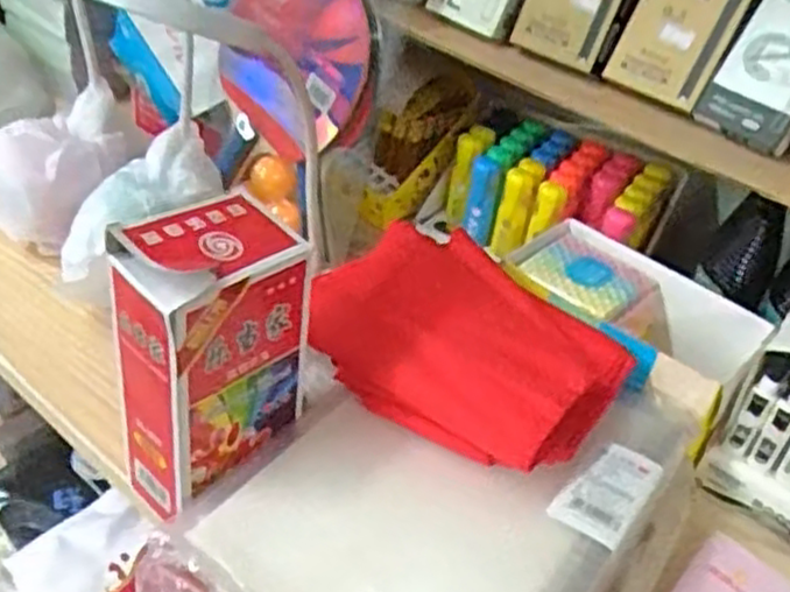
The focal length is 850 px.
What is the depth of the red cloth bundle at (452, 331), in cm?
56.3
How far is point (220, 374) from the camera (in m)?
0.459
